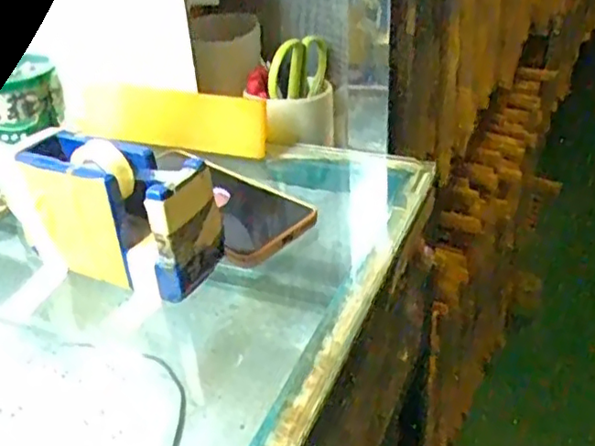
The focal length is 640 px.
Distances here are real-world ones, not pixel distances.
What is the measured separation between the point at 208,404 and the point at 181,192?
248mm

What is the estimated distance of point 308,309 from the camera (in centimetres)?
64.3

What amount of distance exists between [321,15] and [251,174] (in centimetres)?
17.7

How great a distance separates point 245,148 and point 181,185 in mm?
206

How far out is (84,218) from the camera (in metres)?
0.393

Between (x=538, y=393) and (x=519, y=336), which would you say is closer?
(x=519, y=336)

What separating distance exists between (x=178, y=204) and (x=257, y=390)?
250 millimetres

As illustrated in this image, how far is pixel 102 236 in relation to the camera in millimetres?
393

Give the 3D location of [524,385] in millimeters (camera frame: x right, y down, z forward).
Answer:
(403, 288, 1147)

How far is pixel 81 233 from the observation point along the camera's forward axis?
0.402 meters

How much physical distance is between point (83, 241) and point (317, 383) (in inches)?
6.85

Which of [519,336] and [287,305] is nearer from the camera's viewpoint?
[287,305]

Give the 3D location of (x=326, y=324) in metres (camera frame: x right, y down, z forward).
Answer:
(0.017, 0.060, 0.381)

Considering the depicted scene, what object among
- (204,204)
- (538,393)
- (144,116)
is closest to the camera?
(204,204)

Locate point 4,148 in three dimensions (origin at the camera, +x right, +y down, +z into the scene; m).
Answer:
(-0.206, -0.052, 0.451)

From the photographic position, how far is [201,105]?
56.9 cm

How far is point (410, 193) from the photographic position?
500 millimetres

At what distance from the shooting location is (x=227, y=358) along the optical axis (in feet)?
1.962

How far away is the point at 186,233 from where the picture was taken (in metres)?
0.377

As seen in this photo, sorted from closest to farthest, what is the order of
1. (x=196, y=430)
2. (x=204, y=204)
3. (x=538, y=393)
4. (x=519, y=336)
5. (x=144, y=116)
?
1. (x=204, y=204)
2. (x=196, y=430)
3. (x=144, y=116)
4. (x=519, y=336)
5. (x=538, y=393)

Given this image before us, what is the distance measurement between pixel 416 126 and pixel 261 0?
0.670 ft

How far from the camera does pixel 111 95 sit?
61.6 centimetres

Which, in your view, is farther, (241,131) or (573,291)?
(573,291)
